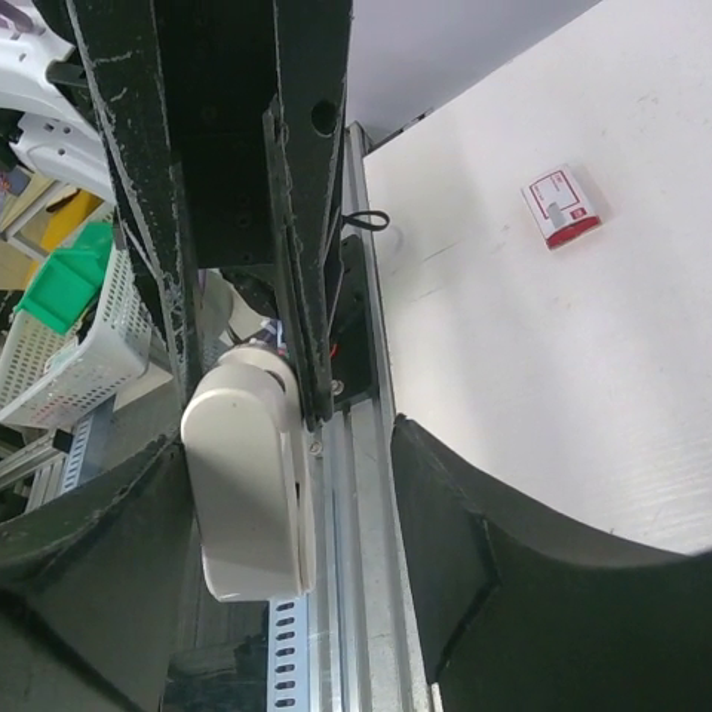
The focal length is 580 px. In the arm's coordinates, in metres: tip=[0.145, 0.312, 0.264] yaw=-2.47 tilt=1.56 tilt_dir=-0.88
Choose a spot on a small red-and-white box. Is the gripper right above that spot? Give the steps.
Small red-and-white box: at (558, 203)
Going straight down, the gripper lands at: (296, 428)
Gap right in the image ≈ 0.065 m
Gap up in the image ≈ 0.286 m
Image right, in the arm's axes = (cos(yaw), sin(yaw)) = (cos(-2.47), sin(-2.47)) = (-0.783, -0.622)
Image up, in the arm's axes = (-sin(yaw), cos(yaw)) = (0.622, -0.783)
Move = gap right * image right + gap up * image up = 0.065 * (-0.783, -0.622) + 0.286 * (0.622, -0.783) = (0.127, -0.264) m
New position = tip + move = (0.145, 0.312) + (0.127, -0.264) = (0.272, 0.048) m
Length of the move = sqrt(0.127^2 + (-0.264)^2) = 0.293 m
Lined up (within 0.02 m)? 0.293 >= 0.02, so no
